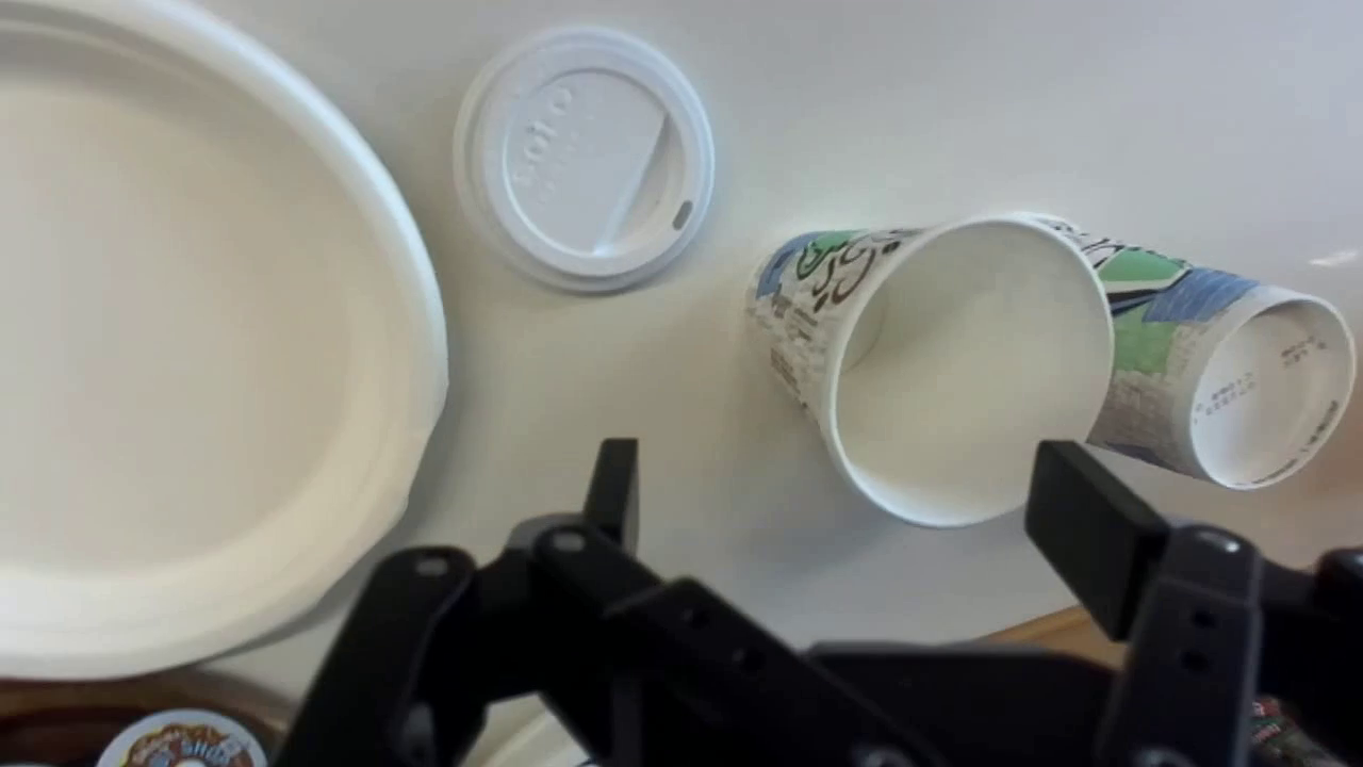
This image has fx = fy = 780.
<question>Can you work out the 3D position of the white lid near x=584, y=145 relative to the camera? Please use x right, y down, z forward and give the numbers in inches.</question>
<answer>[-1.4, -3.2, 10.3]</answer>
